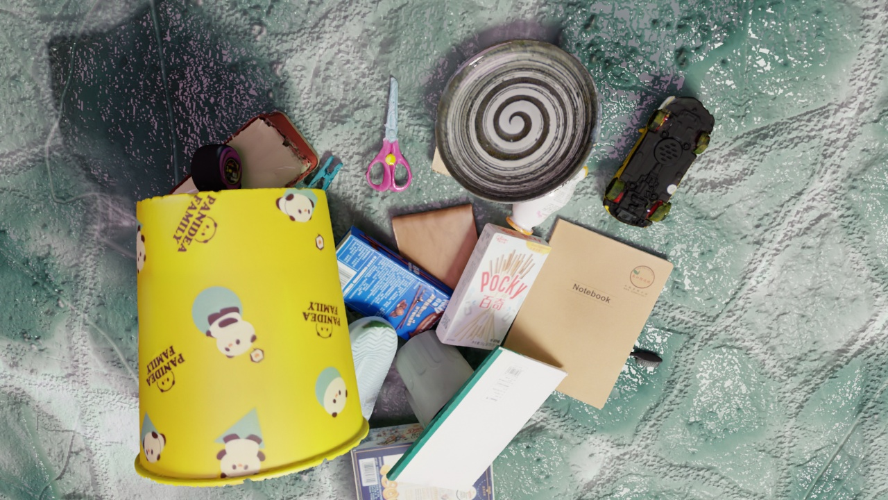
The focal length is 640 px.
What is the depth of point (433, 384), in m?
0.751
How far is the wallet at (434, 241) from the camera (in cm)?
78.7
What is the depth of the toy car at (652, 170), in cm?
70.6
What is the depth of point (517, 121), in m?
0.671
